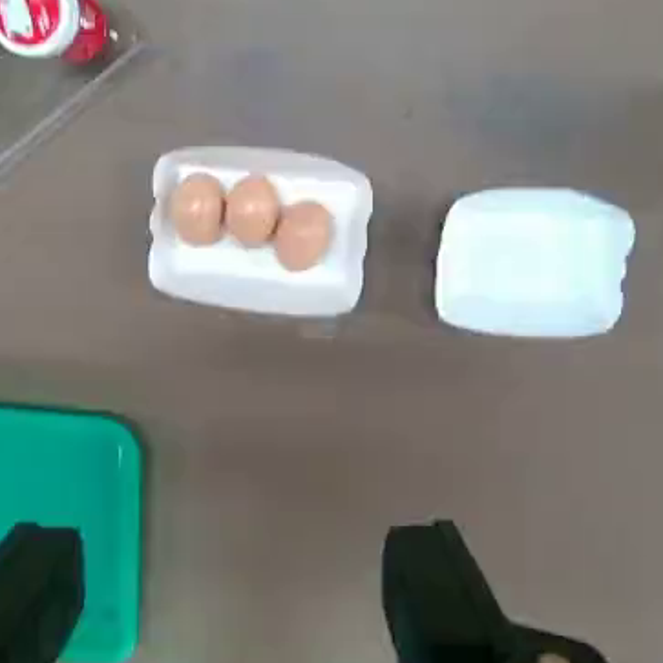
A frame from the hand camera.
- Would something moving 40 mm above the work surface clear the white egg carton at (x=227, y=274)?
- yes
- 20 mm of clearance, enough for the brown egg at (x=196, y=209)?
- no
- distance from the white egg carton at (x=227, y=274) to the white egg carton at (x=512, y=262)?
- roughly 230 mm
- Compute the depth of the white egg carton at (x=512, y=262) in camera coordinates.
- roughly 568 mm
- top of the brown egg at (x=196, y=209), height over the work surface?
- roughly 41 mm
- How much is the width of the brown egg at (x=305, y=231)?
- roughly 41 mm
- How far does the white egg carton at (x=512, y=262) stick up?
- roughly 36 mm
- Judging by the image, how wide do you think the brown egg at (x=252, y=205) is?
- roughly 40 mm
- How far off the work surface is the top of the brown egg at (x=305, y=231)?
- roughly 39 mm
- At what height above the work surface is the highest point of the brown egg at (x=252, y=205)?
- roughly 41 mm
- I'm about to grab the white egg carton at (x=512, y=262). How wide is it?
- roughly 146 mm
